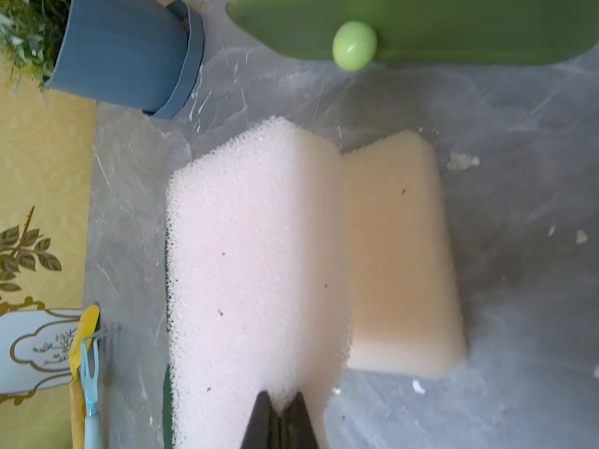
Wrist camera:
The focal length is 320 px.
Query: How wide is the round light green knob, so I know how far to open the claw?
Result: 2.3 cm
